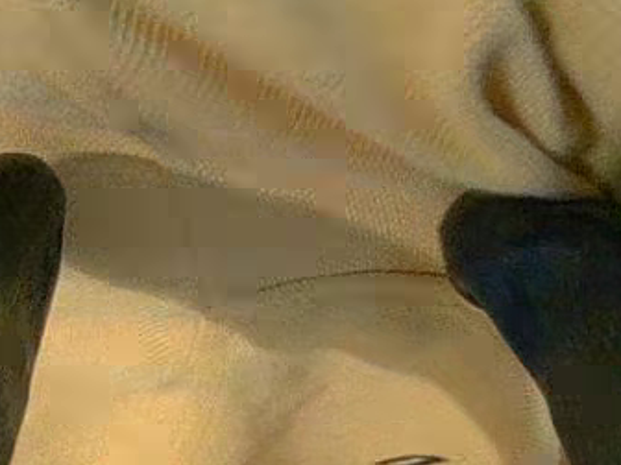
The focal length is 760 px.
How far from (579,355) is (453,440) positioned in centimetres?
6.3

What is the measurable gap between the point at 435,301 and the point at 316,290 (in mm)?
19

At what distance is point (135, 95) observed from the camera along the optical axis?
3.28 inches

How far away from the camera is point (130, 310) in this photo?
0.124m

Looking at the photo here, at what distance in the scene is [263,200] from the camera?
0.103m

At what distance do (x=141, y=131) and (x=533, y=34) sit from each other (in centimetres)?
4.8

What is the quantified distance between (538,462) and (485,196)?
2.31 inches

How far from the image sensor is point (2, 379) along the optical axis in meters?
0.073

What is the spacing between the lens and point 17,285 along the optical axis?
0.075 metres

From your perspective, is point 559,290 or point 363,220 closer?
point 559,290

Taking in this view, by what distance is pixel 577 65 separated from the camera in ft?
0.244

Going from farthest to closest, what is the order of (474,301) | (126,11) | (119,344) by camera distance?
1. (119,344)
2. (474,301)
3. (126,11)

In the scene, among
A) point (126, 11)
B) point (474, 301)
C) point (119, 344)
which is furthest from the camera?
point (119, 344)

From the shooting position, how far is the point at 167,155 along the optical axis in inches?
3.92

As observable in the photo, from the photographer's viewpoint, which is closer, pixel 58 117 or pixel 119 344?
pixel 58 117

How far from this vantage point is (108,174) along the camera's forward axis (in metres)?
0.102

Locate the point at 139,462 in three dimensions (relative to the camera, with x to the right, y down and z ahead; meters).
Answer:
(-0.034, 0.045, 0.148)

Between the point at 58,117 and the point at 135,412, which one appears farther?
the point at 135,412

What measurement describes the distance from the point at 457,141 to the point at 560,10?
19 mm

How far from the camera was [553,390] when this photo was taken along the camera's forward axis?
0.085 meters

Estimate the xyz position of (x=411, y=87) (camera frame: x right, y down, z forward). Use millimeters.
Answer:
(10, -15, 78)

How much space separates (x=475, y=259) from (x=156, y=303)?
0.188 ft

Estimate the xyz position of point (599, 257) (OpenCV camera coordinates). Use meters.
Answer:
(0.028, 0.002, 0.075)
